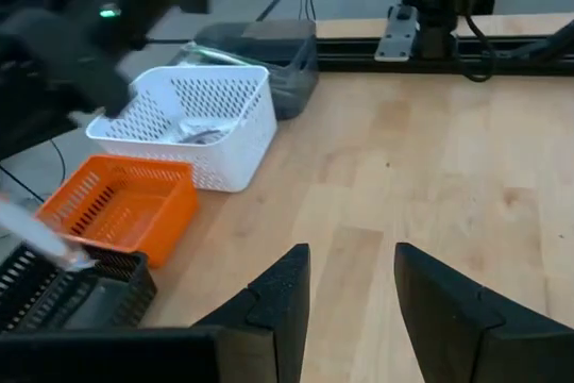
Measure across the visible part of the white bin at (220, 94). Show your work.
Physical size ~ 22.2 cm
Opposite edges: (87, 128), (275, 128)
Apparent size = 275 - 87 = 188 px
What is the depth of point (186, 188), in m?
0.37
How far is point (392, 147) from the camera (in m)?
0.42
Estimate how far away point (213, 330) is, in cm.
3.6
